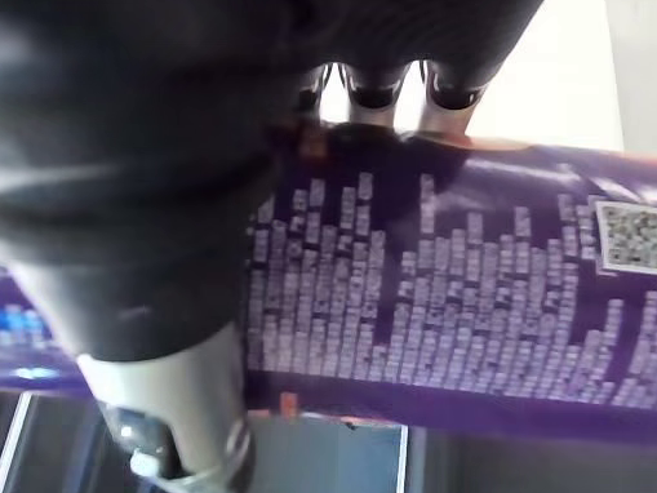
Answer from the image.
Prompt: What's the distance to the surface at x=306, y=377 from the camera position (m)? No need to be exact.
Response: Roughly 0.09 m.

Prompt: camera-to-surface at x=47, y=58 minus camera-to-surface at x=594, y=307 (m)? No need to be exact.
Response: Roughly -0.05 m.

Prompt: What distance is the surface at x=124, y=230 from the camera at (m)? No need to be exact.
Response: Roughly 0.05 m.

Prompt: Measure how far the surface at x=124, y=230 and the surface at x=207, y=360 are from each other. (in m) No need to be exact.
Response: Roughly 0.03 m.

